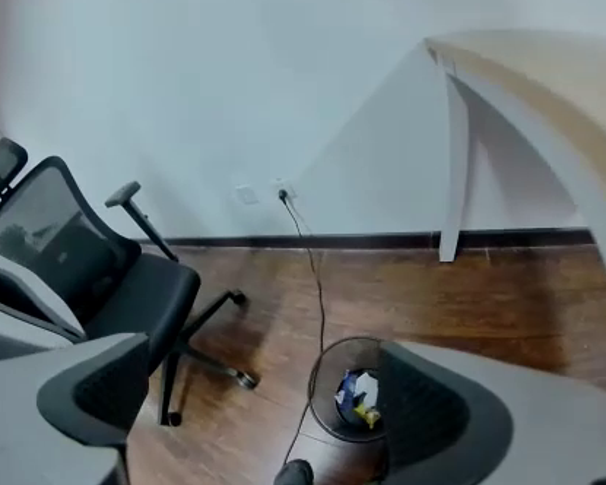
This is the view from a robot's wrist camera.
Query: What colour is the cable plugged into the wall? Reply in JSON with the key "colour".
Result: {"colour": "black"}
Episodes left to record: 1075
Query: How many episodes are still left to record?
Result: 1075 episodes
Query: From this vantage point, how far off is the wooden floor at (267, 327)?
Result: I'd say 879 mm.
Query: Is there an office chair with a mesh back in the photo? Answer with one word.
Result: Yes
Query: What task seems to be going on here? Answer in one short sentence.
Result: A gripper seems to be reaching towards a waste bin, perhaps to move it or drop in some rubbish.
